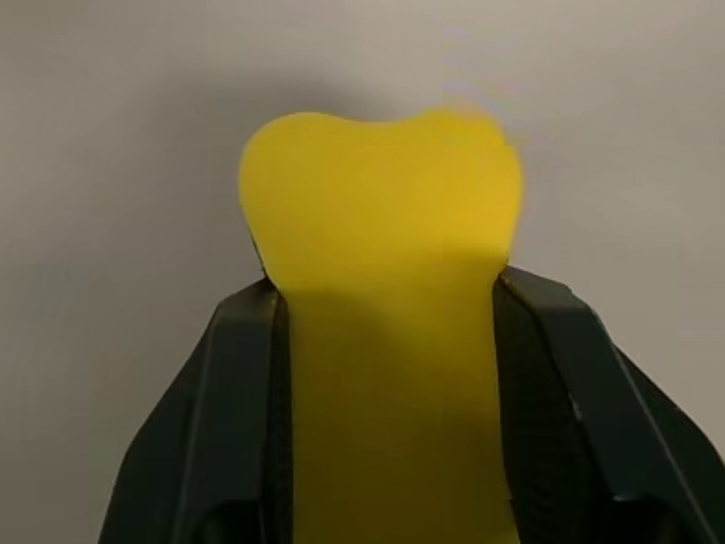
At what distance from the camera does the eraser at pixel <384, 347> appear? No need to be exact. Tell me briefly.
It's about 9 centimeters away.
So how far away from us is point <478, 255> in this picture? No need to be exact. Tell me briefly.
I'd say 9 centimeters.
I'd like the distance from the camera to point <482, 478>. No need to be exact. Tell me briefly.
9 centimeters from the camera.
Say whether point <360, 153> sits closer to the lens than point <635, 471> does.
No.
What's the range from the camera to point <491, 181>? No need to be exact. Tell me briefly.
I'd estimate 10 centimeters.
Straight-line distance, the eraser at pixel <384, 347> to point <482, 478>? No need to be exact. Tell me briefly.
Straight line: 2 centimeters.
